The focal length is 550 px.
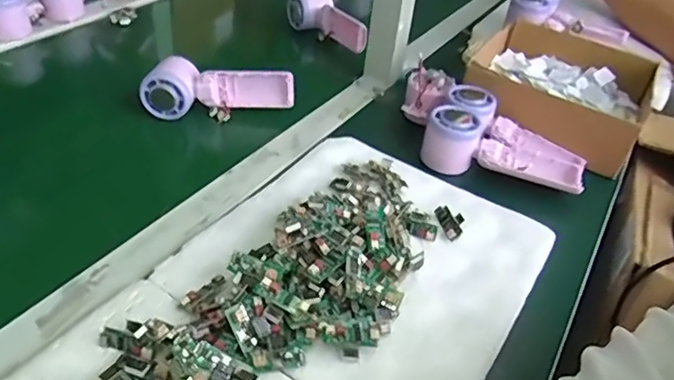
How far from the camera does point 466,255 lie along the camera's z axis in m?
0.477

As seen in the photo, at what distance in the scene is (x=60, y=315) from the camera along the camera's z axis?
0.403 meters

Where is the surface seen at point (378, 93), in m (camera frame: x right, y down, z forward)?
(0.054, -0.125, 0.709)

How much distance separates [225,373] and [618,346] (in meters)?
0.248

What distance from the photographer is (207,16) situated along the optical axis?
3.267 feet

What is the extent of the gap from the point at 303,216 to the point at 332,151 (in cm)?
14.6

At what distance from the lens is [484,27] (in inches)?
31.89

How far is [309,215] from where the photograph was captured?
45.1cm

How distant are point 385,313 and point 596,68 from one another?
49.7 centimetres

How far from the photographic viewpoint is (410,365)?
39.1cm

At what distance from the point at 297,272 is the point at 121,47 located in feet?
2.155

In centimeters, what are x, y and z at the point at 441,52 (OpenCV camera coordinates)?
(17.7, -23.1, 92.5)

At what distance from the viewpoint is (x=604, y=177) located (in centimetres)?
60.6

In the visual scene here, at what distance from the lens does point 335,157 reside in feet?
1.873

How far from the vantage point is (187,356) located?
35.2 cm

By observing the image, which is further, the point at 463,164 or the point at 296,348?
the point at 463,164

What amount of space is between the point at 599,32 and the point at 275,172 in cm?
54.7

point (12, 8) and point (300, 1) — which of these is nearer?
point (12, 8)

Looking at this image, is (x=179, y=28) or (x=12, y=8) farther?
(x=179, y=28)

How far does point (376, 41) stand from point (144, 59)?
0.423 meters

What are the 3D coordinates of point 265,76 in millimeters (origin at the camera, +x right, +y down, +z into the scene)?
(-80, -127, 613)

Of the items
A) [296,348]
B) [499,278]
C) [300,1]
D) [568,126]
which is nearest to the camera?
[296,348]

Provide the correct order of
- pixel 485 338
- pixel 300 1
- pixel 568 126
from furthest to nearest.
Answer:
pixel 300 1 > pixel 568 126 > pixel 485 338
